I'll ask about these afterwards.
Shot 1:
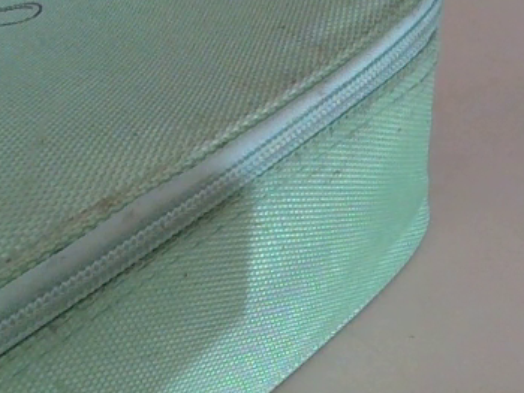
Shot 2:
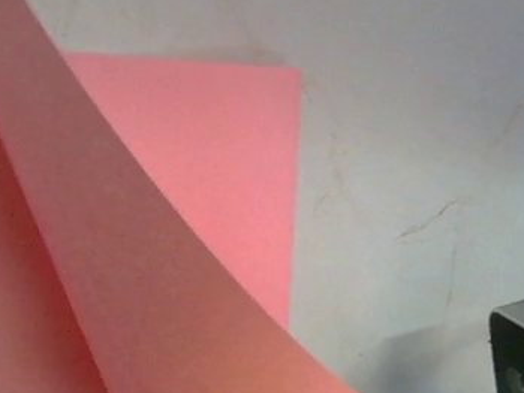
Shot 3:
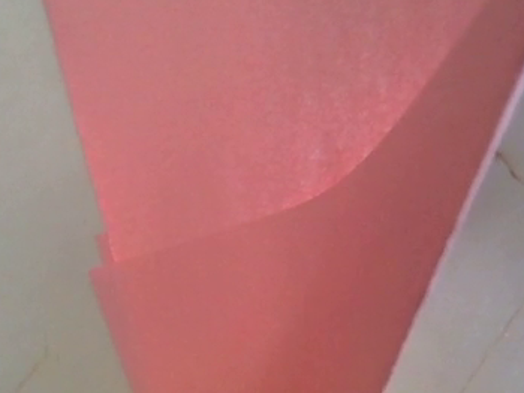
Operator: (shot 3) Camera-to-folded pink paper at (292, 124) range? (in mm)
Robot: 100
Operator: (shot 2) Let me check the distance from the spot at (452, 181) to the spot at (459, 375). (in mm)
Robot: 79
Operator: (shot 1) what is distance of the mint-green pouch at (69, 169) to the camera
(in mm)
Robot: 120
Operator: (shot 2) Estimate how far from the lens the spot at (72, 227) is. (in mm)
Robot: 72
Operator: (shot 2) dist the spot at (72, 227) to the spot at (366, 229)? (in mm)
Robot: 102
